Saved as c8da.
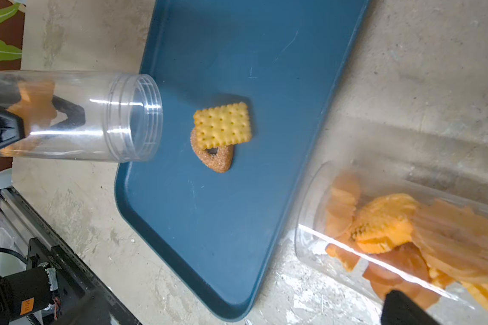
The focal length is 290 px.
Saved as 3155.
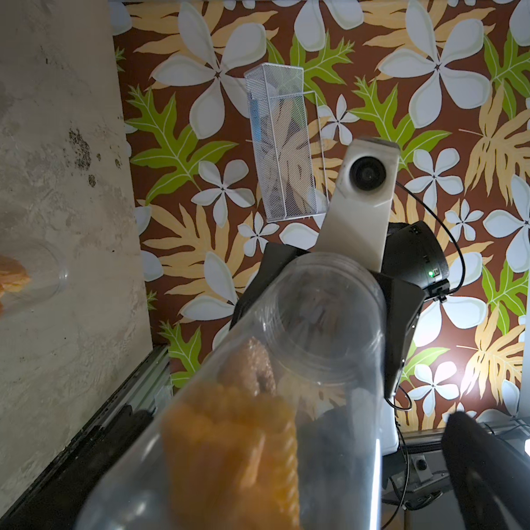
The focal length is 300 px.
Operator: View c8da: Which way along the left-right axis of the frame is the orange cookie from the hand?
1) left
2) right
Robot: 2
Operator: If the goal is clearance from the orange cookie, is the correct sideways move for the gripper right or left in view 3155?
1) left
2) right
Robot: 2
